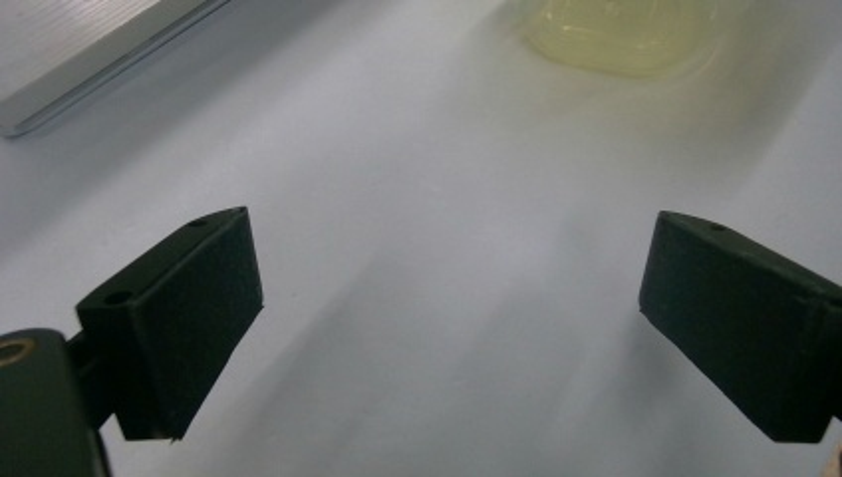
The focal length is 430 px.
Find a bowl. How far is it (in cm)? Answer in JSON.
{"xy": [618, 32], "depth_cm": 16.2}
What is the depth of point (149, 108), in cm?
16.3
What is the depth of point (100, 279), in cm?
13.3
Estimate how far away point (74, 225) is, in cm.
14.2
